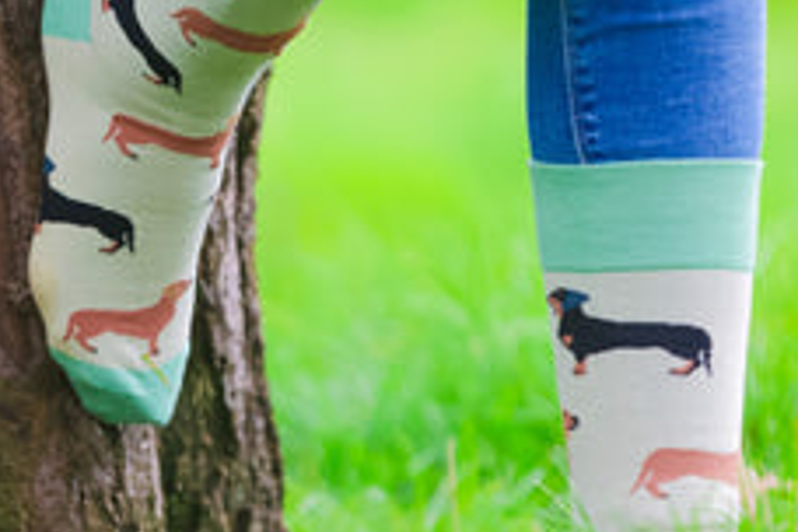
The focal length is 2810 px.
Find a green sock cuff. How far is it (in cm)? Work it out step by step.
Position in the image: (649, 215)
Opposite edges: (537, 218), (757, 211)
Size in the image = √((757 − 537)² + (218 − 211)²) = 220 px
True size ≈ 10.4 cm
Depth = focal length × true size / size in the image = 2810 × 10.4 / 220 = 132.8 cm
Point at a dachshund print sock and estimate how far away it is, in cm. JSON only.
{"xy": [169, 99], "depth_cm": 132.9}
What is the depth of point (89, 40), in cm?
134.0
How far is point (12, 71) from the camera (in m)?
1.380
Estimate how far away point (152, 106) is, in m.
1.333
